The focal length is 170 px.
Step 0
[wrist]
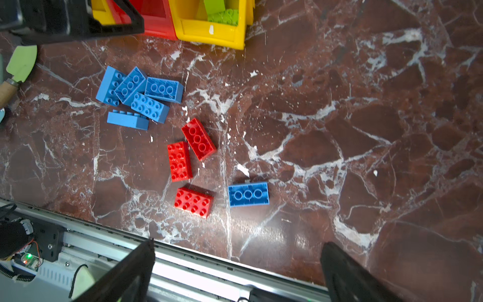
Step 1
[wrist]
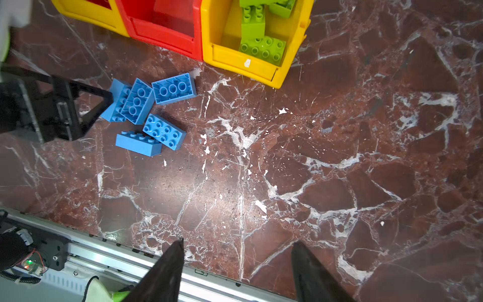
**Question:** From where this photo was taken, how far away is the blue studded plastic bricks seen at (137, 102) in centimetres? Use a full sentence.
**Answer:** As far as I can tell, the blue studded plastic bricks seen at (137, 102) are 28.7 centimeters from the camera.

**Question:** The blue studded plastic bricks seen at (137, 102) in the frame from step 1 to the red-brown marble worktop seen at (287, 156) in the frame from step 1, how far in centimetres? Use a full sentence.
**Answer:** The blue studded plastic bricks seen at (137, 102) in the frame from step 1 and the red-brown marble worktop seen at (287, 156) in the frame from step 1 are 26.6 centimeters apart.

